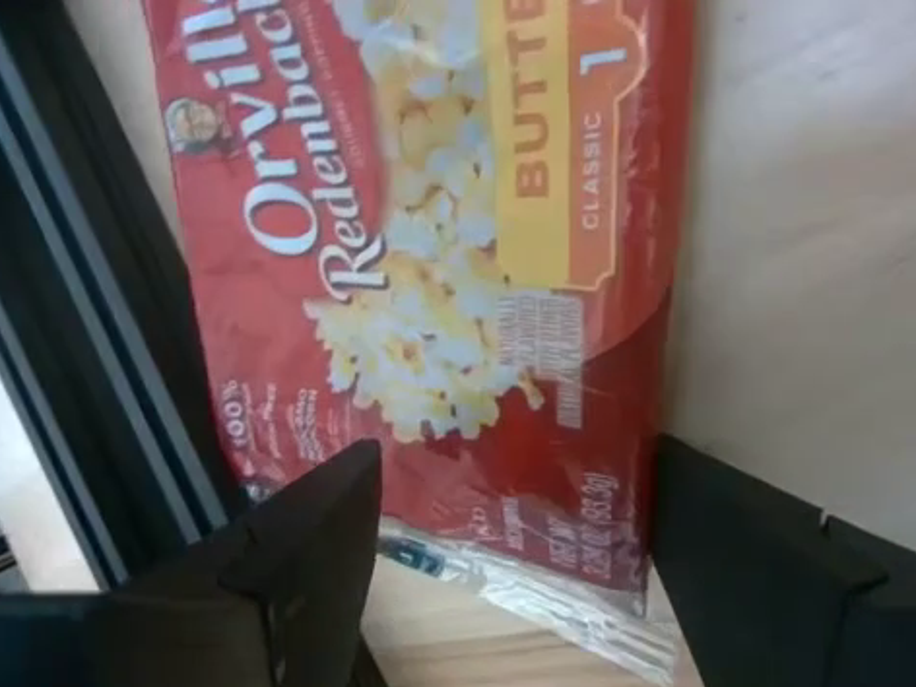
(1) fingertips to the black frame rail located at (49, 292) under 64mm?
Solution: No.
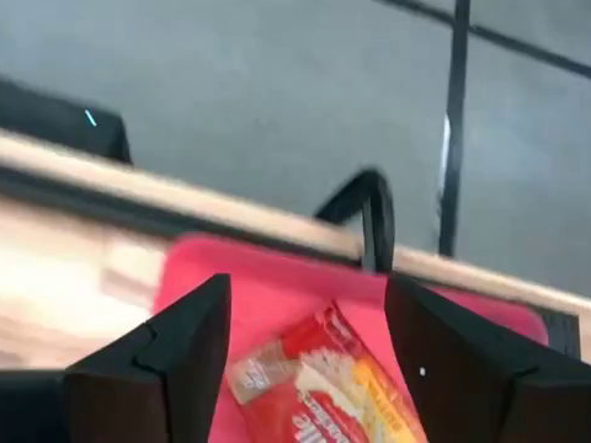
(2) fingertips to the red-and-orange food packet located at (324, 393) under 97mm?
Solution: No.
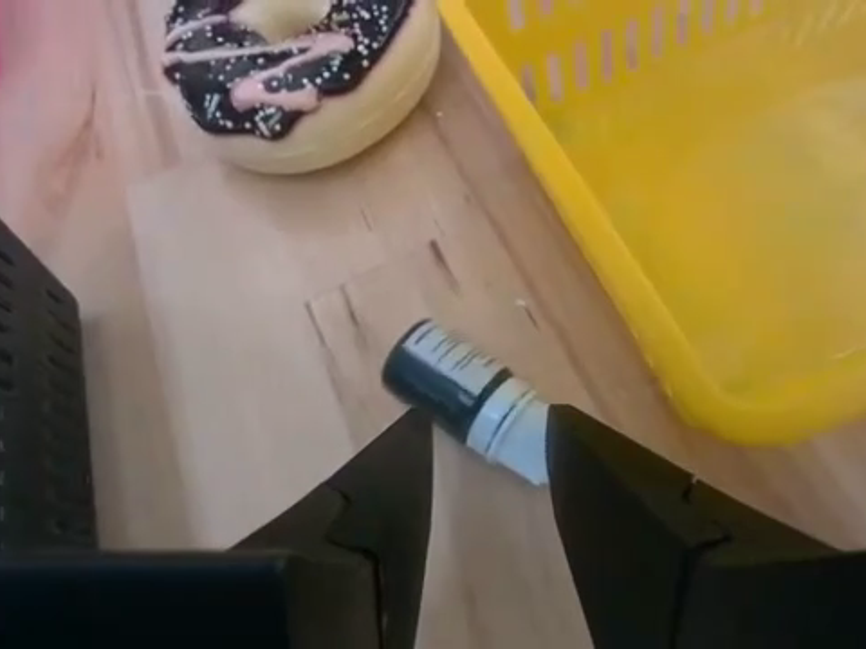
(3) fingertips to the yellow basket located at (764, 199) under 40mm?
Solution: No.
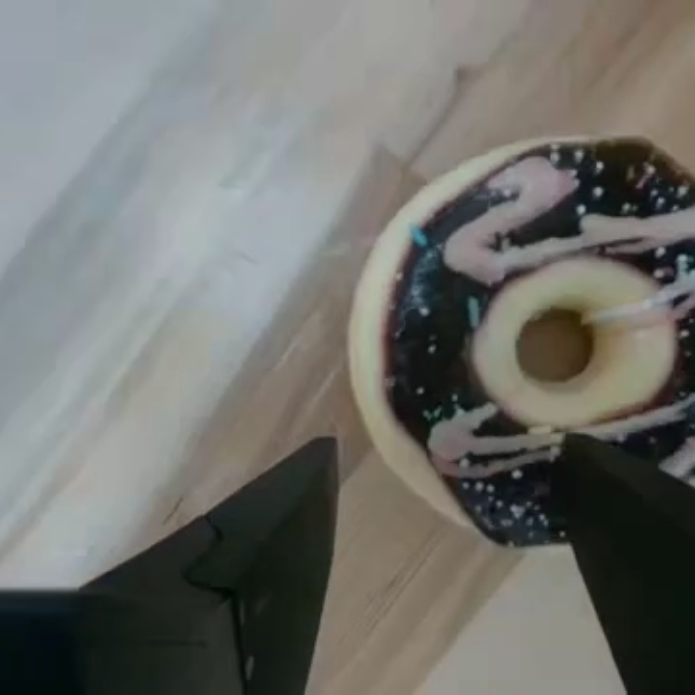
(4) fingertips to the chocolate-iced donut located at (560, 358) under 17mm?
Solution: No.
